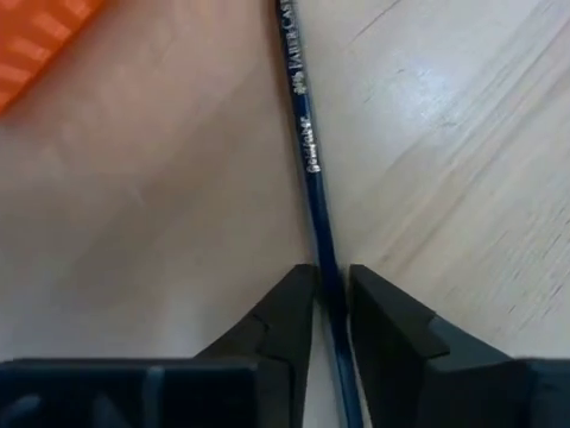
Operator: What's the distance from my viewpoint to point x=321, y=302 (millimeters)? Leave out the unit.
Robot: 105
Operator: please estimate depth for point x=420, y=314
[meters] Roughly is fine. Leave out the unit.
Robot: 0.07
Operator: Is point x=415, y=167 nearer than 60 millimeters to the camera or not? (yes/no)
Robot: No.
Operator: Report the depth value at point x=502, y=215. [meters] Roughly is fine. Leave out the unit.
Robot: 0.11
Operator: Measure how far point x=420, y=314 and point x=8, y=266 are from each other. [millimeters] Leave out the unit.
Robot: 102
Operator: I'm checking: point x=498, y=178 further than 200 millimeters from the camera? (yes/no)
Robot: No.
